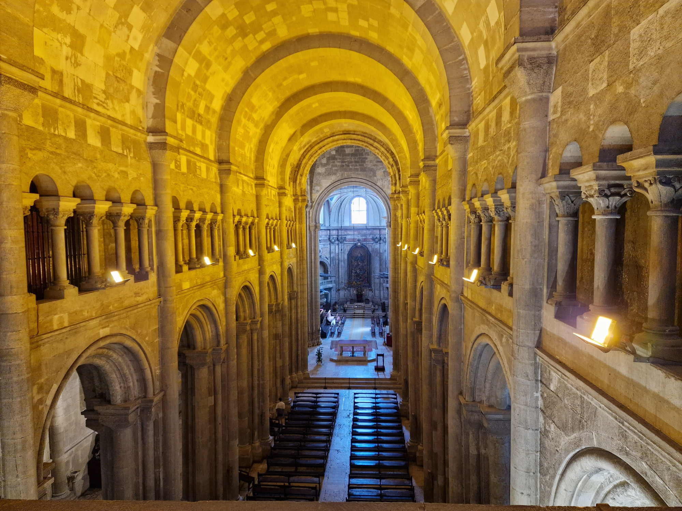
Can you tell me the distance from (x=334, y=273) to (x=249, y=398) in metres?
29.0

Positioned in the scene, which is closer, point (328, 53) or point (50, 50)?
point (50, 50)

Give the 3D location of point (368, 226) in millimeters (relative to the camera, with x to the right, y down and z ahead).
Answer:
(2854, -2994, 45875)

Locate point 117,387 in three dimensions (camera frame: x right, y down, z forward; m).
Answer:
(-4.49, 2.65, 8.99)

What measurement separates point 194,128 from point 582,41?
9.78 meters

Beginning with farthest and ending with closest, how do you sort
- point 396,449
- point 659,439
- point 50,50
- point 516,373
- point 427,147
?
point 396,449 > point 427,147 > point 50,50 > point 516,373 > point 659,439

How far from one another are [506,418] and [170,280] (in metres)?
7.49

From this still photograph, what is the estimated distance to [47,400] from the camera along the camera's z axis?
643 cm

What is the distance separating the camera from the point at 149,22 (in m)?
8.73

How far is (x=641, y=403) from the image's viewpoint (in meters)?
3.37

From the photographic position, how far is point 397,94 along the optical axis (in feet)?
50.0

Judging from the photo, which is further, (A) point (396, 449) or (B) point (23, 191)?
(A) point (396, 449)

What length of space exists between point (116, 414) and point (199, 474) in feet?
17.1

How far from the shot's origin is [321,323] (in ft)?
119

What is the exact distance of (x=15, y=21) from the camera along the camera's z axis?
214 inches

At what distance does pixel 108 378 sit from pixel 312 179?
2652 cm

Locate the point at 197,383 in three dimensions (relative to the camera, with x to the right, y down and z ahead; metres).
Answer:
(-4.16, 3.73, 12.97)

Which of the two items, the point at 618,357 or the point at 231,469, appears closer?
the point at 618,357

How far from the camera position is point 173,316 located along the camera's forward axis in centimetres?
1006

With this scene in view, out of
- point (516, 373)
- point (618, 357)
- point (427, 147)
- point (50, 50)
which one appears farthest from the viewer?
point (427, 147)

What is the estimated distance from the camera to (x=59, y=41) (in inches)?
269

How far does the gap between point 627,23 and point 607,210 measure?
1.52 meters

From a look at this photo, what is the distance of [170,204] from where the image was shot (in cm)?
1008
